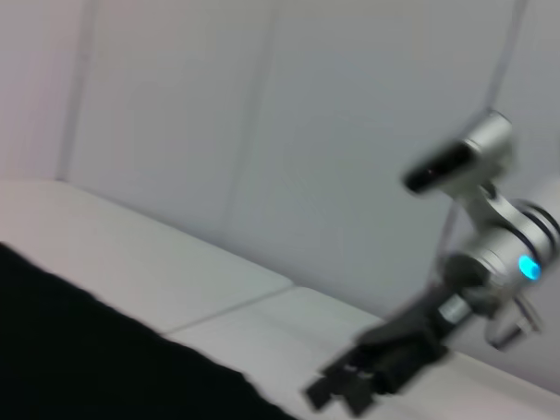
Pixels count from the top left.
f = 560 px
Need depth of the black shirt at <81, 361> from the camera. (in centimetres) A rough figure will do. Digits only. 52
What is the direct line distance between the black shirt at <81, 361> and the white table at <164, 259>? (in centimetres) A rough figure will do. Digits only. 38
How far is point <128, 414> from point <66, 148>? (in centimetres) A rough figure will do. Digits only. 84
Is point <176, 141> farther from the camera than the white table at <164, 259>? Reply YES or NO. YES
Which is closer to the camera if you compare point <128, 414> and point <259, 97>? point <128, 414>
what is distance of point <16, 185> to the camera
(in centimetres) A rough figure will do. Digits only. 106
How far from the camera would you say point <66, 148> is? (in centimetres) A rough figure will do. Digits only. 118
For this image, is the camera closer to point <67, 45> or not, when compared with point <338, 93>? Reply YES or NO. NO
